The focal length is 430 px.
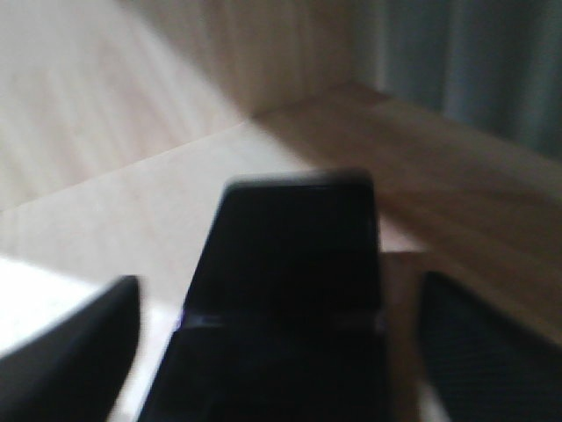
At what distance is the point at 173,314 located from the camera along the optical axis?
18.3 centimetres

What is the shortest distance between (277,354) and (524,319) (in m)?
0.088

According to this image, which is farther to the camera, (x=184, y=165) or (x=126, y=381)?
(x=184, y=165)

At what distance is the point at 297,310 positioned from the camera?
16.5 cm

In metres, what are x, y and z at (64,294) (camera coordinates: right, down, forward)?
(-0.100, 0.046, 0.202)

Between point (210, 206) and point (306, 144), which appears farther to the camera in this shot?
point (306, 144)

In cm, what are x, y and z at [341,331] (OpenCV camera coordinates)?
(2.1, 4.8, 15.4)

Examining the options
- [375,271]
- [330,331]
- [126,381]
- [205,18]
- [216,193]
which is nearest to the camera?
[126,381]

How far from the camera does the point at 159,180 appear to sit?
27.4 centimetres

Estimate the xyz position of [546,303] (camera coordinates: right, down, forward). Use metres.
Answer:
(0.096, 0.039, 0.159)

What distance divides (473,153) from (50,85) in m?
0.243

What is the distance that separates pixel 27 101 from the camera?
9.79 inches

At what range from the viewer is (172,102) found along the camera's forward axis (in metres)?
0.291

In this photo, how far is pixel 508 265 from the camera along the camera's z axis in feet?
0.578

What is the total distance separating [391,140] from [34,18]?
0.213 metres

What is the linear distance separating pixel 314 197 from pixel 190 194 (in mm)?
77

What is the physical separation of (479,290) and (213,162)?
6.92 inches

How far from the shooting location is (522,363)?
0.074 meters

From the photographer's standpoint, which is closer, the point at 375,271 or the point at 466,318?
the point at 466,318

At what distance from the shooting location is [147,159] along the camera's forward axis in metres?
0.298

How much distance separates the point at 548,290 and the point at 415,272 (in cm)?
4.7

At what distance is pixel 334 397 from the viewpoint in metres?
0.135

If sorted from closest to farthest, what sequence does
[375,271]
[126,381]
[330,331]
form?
[126,381] < [330,331] < [375,271]
